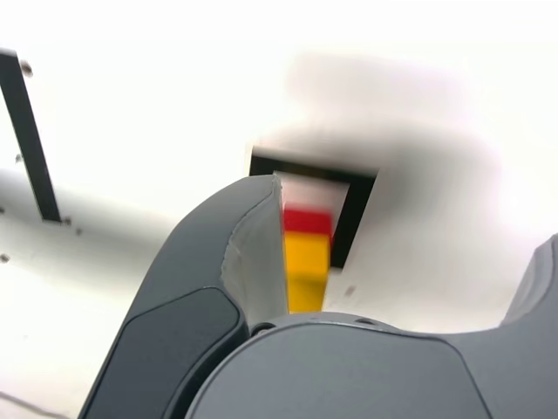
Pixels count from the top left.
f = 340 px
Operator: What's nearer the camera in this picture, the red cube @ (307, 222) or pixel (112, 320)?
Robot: the red cube @ (307, 222)
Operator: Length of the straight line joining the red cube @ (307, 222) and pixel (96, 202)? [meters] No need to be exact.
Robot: 0.19 meters
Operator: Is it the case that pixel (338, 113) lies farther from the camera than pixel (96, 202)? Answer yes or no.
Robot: no
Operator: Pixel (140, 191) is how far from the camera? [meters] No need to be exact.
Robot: 0.29 meters
